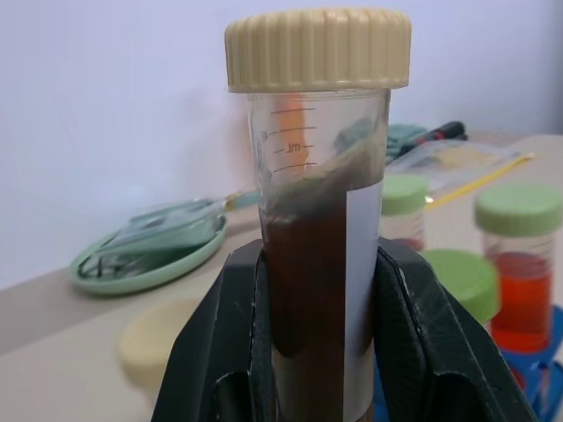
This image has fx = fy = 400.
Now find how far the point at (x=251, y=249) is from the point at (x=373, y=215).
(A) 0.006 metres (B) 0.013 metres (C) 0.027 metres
C
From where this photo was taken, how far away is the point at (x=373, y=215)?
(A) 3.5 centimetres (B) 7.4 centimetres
B
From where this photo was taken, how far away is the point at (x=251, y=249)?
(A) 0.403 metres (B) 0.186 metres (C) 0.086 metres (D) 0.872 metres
C
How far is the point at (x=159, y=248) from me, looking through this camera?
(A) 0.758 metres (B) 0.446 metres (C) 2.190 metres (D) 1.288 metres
B
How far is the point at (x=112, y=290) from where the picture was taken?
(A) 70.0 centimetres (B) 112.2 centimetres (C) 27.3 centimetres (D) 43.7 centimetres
D
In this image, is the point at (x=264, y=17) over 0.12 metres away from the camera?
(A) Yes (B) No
B
